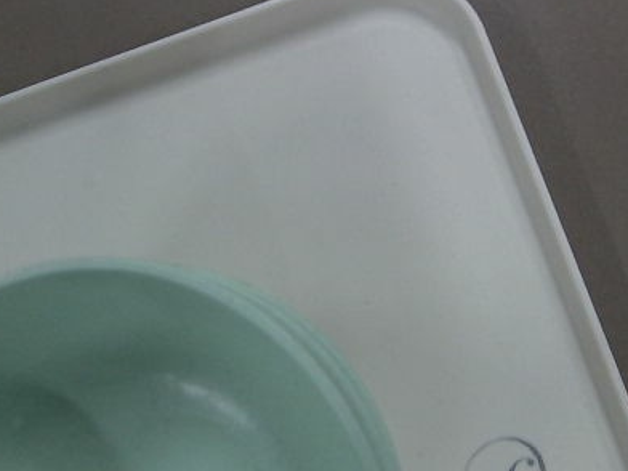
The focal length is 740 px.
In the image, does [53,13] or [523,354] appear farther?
[53,13]

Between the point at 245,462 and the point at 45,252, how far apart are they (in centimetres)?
10.3

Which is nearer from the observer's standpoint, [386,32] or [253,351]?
[253,351]

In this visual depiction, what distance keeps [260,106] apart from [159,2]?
0.05 metres

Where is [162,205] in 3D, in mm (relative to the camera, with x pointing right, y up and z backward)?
(-52, 10, -255)

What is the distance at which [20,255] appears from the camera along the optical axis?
0.26 m

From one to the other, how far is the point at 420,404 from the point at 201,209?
0.10 meters

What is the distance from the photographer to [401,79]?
24.9 cm

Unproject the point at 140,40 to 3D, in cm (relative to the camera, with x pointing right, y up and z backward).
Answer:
(-6.2, 6.9, -26.1)

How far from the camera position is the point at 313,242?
0.25 metres

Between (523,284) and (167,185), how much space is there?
4.87 inches

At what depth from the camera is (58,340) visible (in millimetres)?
207

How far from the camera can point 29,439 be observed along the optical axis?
216 mm

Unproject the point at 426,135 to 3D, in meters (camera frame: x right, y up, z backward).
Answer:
(0.038, 0.034, -0.247)

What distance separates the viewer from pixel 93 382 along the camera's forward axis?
215 millimetres

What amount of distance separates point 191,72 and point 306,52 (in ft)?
0.13

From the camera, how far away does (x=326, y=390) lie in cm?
20.7

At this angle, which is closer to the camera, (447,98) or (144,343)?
(144,343)

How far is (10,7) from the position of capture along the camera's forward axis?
0.27 metres

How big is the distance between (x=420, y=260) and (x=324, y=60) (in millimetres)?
76

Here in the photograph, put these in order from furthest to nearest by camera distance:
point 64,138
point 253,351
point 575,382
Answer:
point 64,138, point 575,382, point 253,351

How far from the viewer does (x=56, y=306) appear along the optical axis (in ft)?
0.66

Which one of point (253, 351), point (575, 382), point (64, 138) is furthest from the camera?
point (64, 138)
